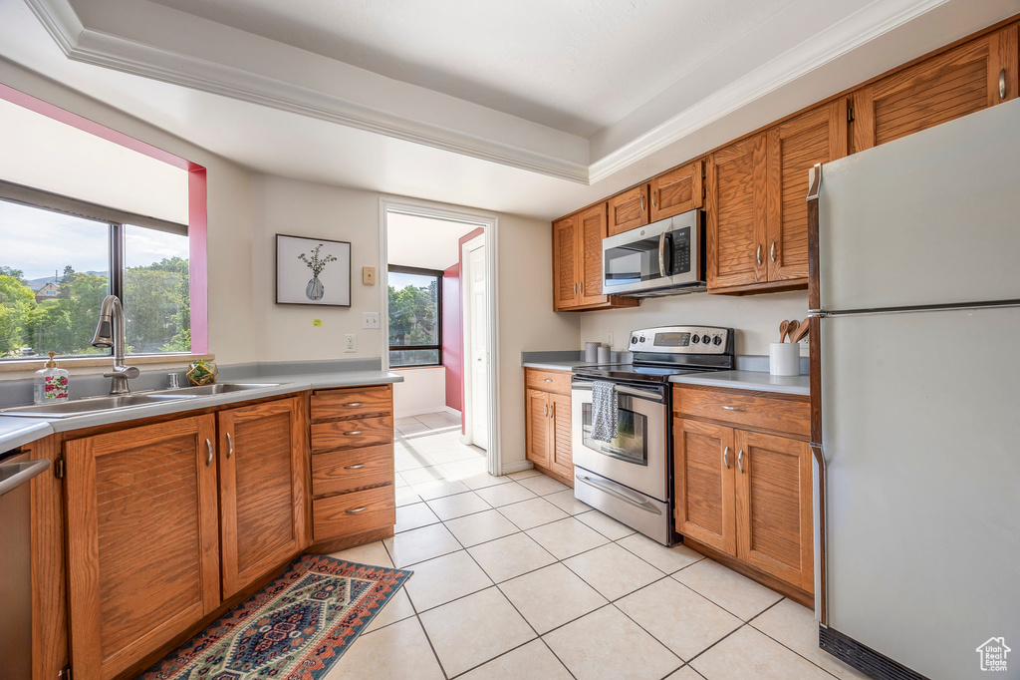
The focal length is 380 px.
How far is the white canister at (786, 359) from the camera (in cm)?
187.4
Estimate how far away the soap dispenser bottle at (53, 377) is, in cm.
146.9
